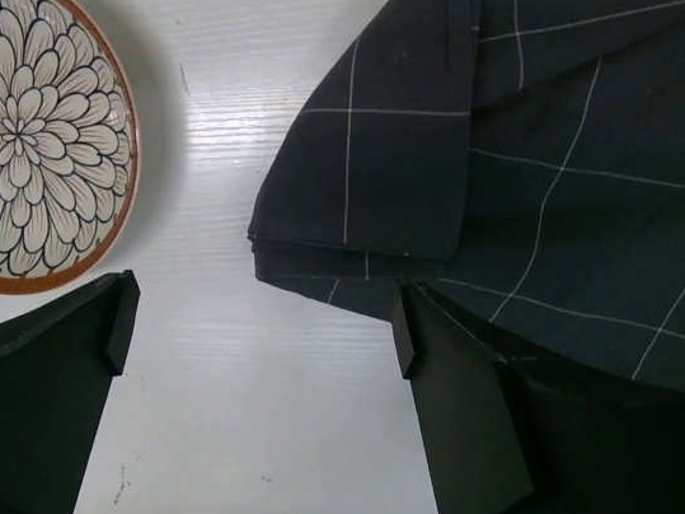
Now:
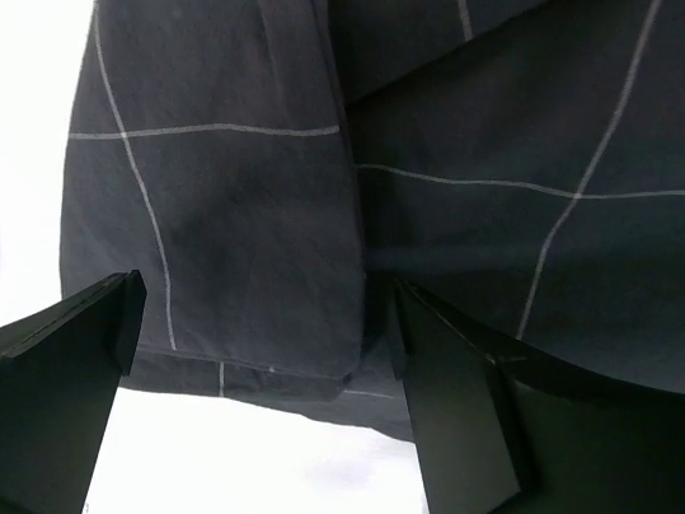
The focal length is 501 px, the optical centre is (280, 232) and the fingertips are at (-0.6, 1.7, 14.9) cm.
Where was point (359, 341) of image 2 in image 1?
[457, 237]
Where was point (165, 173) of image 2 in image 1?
[367, 139]
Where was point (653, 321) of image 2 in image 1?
[597, 238]
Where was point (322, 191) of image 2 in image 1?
[452, 148]
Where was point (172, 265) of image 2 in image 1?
[353, 191]
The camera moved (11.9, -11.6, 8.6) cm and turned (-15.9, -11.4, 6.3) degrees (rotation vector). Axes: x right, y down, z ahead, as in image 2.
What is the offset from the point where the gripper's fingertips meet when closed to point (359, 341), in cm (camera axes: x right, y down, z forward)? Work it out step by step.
Same point in image 1: (457, 237)
Lens distortion: small
Corrected for the turn = (457, 237) rotated by (15.9, 11.4, -6.3) degrees = (582, 59)
Disparity in y = 59 - 341 = -282 px
Pixels from centre = 59 - 232 = -173 px
Depth = (focal length × move down - pixels from centre × move ahead) / disparity = (501 × (-11.6) - (-173) × 8.6) / (-282) = (-5811.6 - (-1487.8)) / (-282) = -4323.8 / (-282) = 15.3 cm
Right of the camera = (x - centre x) × depth / focal length = (359 - 280) × 15.3 / 501 = 2.4 cm
Down from the camera = (y - centre y) × depth / focal length = (341 - 232) × 15.3 / 501 = 3.3 cm
Offset = (right, down, depth) - fingertips = (2.4, 3.3, 15.3) - (-0.6, 1.7, 14.9) = (3.0, 1.6, 0.4) cm
Between the fingers? maybe
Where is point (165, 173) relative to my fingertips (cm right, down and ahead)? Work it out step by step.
Same point in image 1: (367, 139)
Lens distortion: small
Corrected for the turn = (367, 139) rotated by (15.9, 11.4, -6.3) degrees = (469, -45)
Disparity in x = 469 - 165 = 304 px
Pixels from centre = 469 - 280 = 189 px
Depth = (focal length × move right - pixels from centre × move ahead) / disparity = (501 × 11.9 - 189 × 8.6) / 304 = (5961.9 - 1625.4) / 304 = 4336.5 / 304 = 14.3 cm
Right of the camera = (x - centre x) × depth / focal length = (165 - 280) × 14.3 / 501 = -3.3 cm
Down from the camera = (y - centre y) × depth / focal length = (173 - 232) × 14.3 / 501 = -1.7 cm
Offset = (right, down, depth) - fingertips = (-3.3, -1.7, 14.3) - (-0.6, 1.7, 14.9) = (-2.7, -3.4, -0.6) cm
Between the fingers? no
